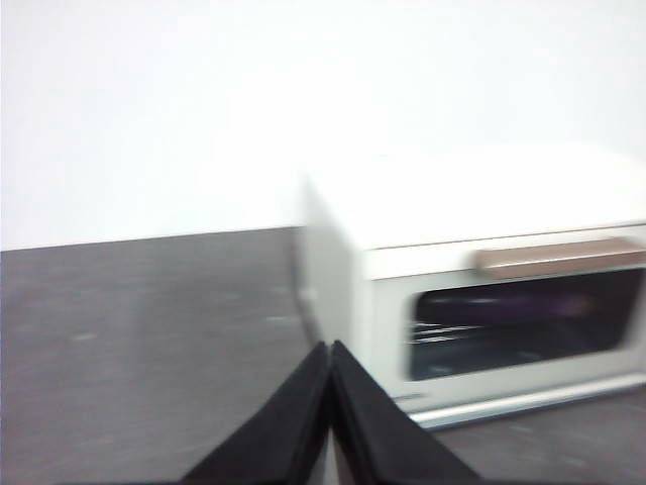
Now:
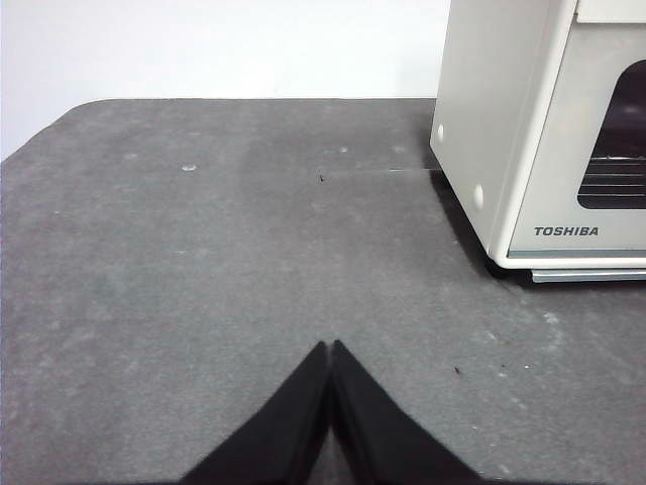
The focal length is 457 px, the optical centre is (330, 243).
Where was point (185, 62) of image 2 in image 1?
[75, 214]
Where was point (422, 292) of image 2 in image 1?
hidden
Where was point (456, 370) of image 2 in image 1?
out of view
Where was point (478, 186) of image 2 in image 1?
hidden
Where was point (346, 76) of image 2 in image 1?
[232, 213]
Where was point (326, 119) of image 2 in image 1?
[216, 259]
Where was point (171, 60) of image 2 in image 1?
[60, 213]
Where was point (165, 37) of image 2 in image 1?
[53, 195]
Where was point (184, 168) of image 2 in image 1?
[80, 337]
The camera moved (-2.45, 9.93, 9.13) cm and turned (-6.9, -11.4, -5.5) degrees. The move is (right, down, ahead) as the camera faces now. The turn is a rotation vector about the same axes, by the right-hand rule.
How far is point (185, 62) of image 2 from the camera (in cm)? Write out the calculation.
In image 1: (75, 214)
Lens distortion: small
With the camera's turn undone = (75, 214) rotated by (6.9, 11.4, 5.5) degrees = (186, 144)
Shift in y = 144 - 62 = 82 px
Pixels from centre = 144 - 243 = -99 px
Depth = (focal length × move down - pixels from centre × move ahead) / shift = (457 × 9.93 - (-99) × 9.13) / 82 = (4538.01 - (-903.87)) / 82 = 5441.88 / 82 = 66.4 cm
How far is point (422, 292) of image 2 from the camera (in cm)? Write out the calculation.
In image 1: hidden, so can't triangulate
Estimated depth ≈ 32.5 cm
